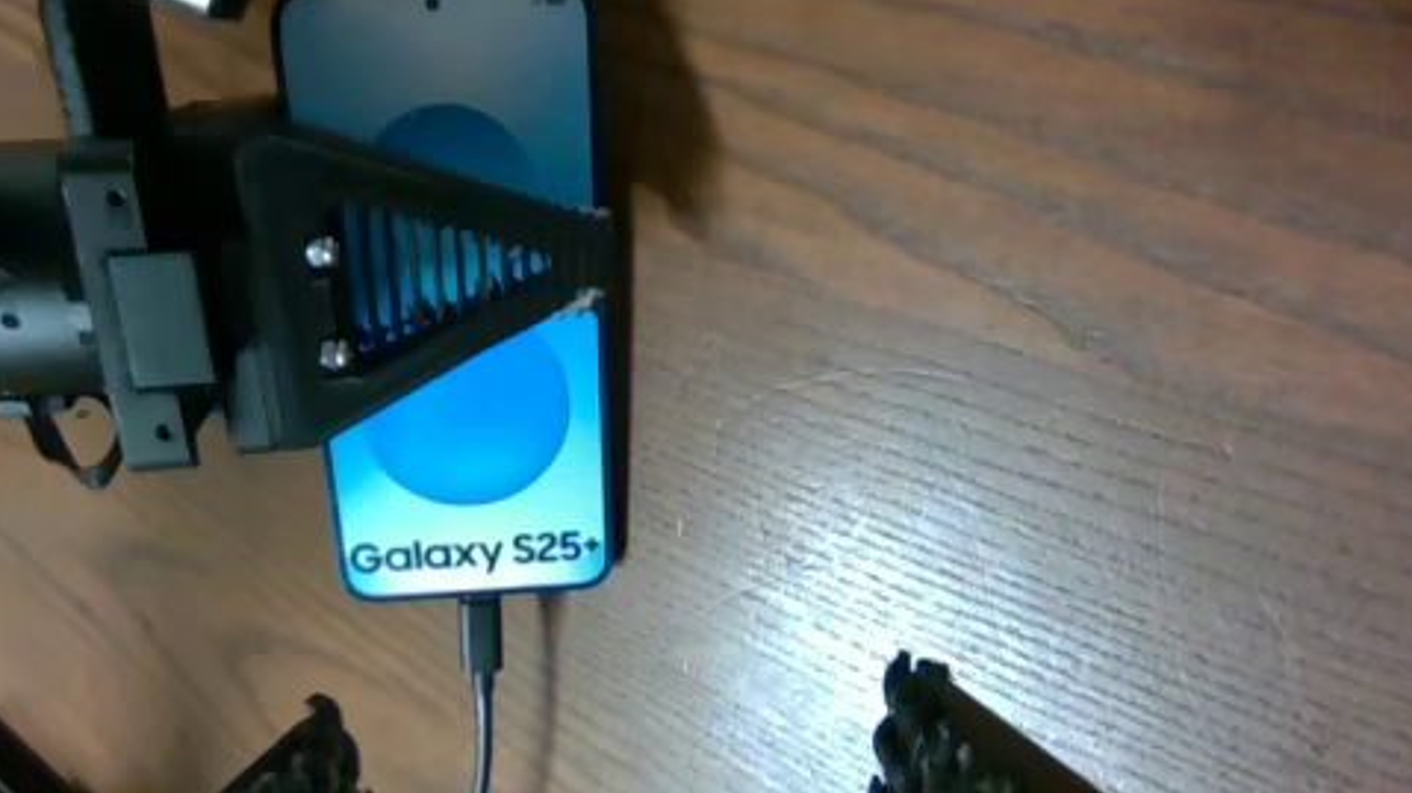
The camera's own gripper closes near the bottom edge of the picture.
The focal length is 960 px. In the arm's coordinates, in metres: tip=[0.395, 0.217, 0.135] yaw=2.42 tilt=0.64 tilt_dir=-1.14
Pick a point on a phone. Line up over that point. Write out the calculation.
Phone: at (437, 72)
Where the gripper would land: (957, 485)
Error right in the picture ≈ -0.109 m
Error up in the picture ≈ 0.091 m
Picture right, in the arm's axes = (cos(yaw), sin(yaw)) = (cos(2.42), sin(2.42)) = (-0.751, 0.661)
Picture up, in the arm's axes = (-sin(yaw), cos(yaw)) = (-0.661, -0.751)
Move = error right * picture right + error up * picture up = -0.109 * (-0.751, 0.661) + 0.091 * (-0.661, -0.751) = (0.022, -0.140) m
Goal = tip + move = (0.395, 0.217) + (0.022, -0.140) = (0.417, 0.077) m
Length of the move = sqrt(0.022^2 + (-0.140)^2) = 0.142 m
Lined up to begin with (within 0.02 m)? 0.142 >= 0.02, so no
